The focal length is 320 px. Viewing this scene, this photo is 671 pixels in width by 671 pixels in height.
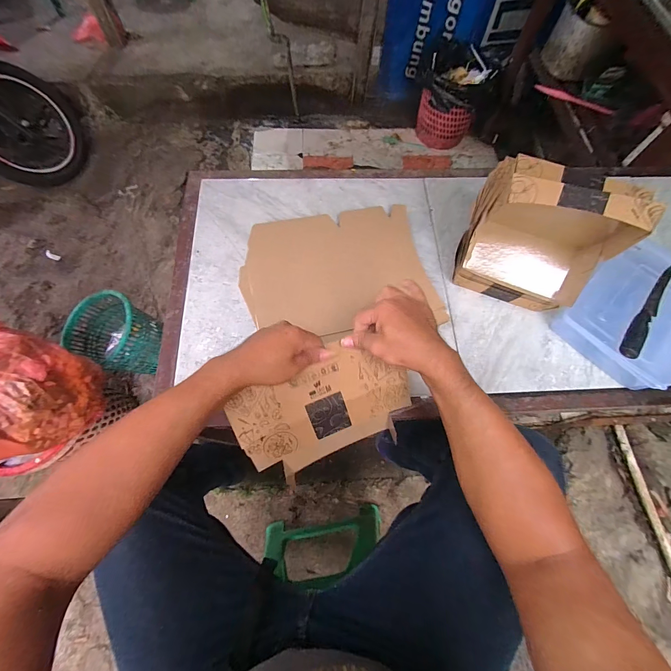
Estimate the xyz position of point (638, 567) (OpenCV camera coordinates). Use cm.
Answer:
(97.8, 75.1, 102.9)

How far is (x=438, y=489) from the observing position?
48.4cm

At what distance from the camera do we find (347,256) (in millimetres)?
643

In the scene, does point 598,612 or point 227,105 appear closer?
point 598,612

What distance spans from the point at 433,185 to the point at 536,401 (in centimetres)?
49.8

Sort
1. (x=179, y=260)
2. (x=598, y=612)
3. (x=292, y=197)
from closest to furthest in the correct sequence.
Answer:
(x=598, y=612) < (x=179, y=260) < (x=292, y=197)

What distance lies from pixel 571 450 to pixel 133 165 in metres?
2.268

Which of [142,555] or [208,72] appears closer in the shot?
[142,555]

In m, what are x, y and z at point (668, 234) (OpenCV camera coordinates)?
(0.742, -0.225, 0.710)

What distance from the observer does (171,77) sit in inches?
62.45

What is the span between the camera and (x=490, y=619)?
0.402 m

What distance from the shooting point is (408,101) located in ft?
5.620

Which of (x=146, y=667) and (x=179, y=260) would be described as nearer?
(x=146, y=667)

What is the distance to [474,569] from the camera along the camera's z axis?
1.390 feet

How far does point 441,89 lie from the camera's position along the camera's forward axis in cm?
135.1

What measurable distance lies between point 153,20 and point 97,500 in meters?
2.459

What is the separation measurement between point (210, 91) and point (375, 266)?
161.6 cm

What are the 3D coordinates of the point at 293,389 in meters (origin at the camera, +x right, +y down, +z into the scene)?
(-0.058, 0.076, 0.446)

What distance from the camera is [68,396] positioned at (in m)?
0.739

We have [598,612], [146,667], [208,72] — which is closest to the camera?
[598,612]

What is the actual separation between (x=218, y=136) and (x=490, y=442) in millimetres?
1893

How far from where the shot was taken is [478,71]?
1.437 metres

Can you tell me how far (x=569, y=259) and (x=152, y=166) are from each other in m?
1.792
